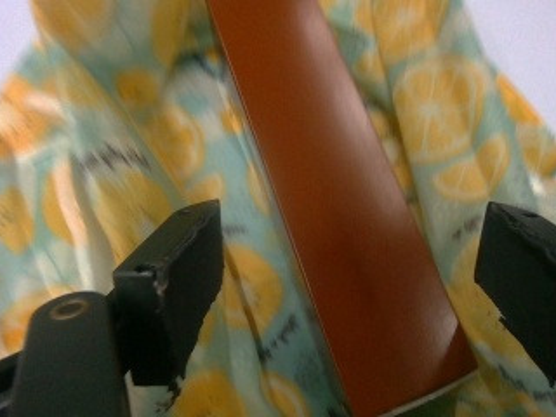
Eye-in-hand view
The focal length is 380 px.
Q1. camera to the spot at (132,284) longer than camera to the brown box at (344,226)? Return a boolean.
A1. False

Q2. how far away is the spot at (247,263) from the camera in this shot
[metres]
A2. Around 0.186 m.

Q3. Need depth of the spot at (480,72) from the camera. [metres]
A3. Around 0.146 m.

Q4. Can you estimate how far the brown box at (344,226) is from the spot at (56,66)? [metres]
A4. Around 0.108 m.

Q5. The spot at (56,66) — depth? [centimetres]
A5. Around 12.4 cm.

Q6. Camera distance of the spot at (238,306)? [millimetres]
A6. Around 171 mm.

